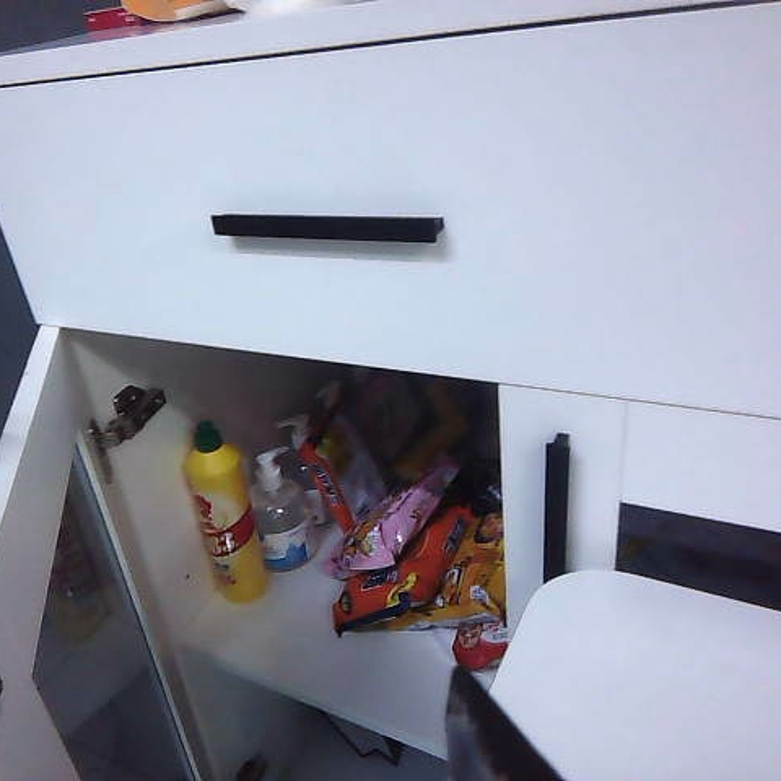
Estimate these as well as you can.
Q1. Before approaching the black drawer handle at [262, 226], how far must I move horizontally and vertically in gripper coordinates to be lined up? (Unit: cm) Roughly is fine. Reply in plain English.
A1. Move 1 centimetre to the left and 7 centimetres down.

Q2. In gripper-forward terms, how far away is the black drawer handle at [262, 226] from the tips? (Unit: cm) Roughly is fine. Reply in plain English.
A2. 37 centimetres or so.

